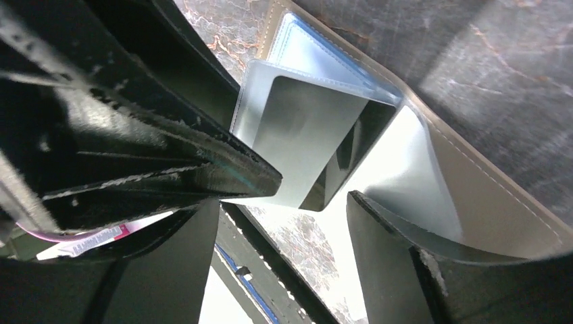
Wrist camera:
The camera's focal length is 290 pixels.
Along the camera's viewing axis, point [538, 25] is 0.09m out.
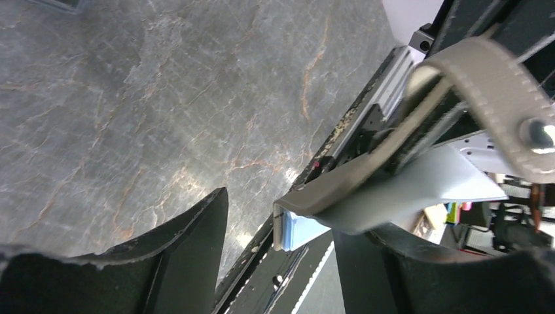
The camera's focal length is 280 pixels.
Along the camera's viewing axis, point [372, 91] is 0.58m out.
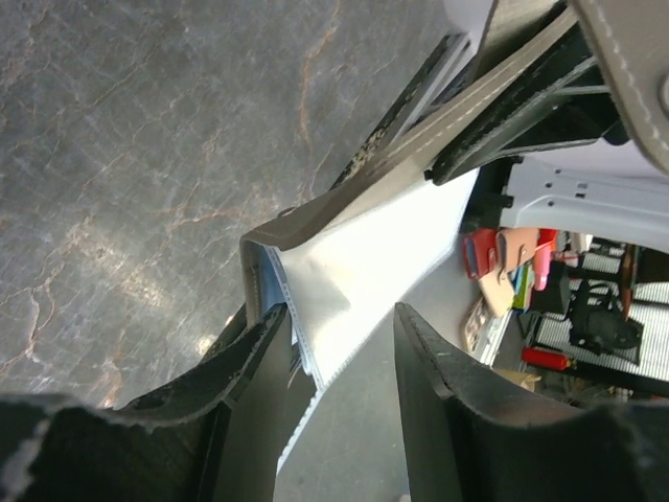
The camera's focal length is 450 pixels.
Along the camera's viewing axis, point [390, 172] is 0.11m out.
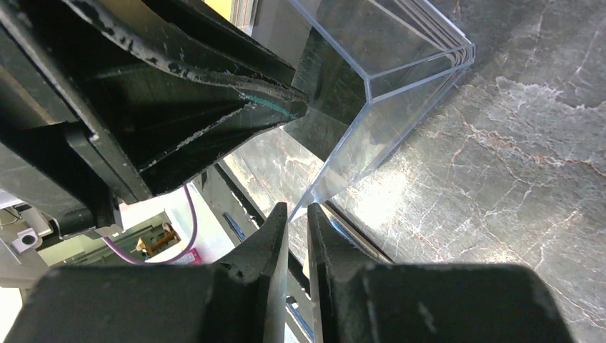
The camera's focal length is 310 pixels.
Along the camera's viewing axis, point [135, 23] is 0.07m out.
